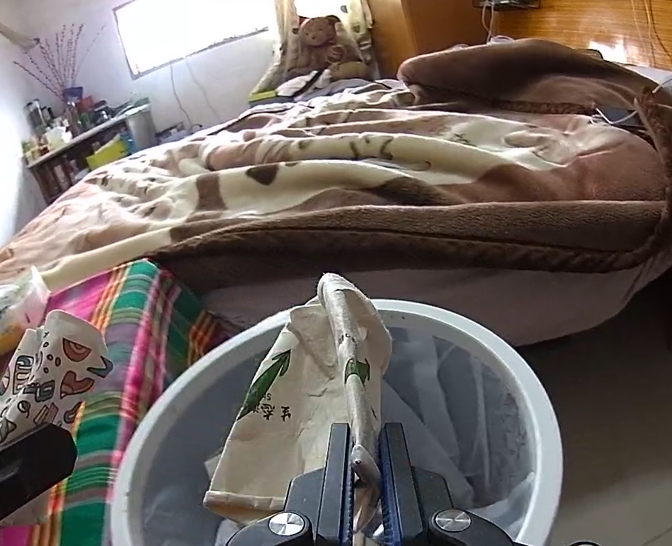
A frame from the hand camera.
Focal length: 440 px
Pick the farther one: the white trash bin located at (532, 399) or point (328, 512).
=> white trash bin located at (532, 399)
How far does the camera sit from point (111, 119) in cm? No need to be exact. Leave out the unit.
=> 218
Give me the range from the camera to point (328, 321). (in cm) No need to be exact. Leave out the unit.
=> 16
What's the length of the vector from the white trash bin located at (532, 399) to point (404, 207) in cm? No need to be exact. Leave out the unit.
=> 38
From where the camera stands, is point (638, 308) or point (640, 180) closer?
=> point (640, 180)
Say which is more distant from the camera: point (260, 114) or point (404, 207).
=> point (260, 114)
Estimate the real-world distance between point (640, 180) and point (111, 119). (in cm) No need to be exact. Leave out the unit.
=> 251
